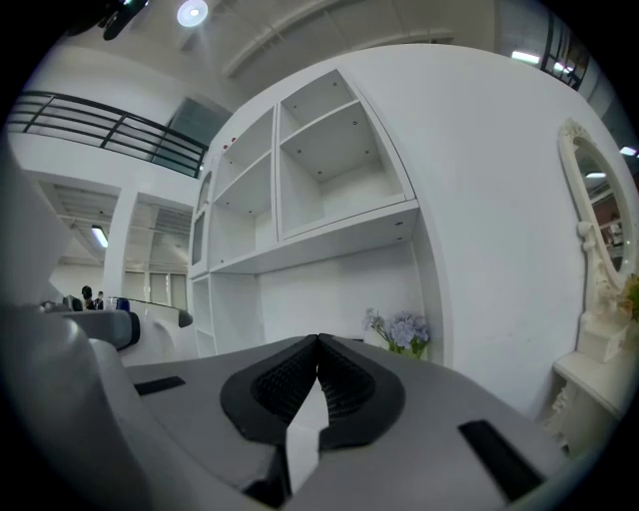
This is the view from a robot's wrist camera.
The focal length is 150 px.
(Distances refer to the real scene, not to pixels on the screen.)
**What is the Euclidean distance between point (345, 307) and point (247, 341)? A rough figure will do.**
roughly 48 cm

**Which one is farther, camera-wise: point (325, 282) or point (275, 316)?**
Looks like point (275, 316).

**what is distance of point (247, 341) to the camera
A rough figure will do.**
59 cm or so.

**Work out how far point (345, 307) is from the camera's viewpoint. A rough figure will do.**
About 49 cm from the camera.

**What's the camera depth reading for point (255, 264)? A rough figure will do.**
49 cm.

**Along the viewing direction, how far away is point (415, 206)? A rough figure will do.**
Estimated at 20 cm.

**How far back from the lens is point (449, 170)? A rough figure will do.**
That's 36 cm.

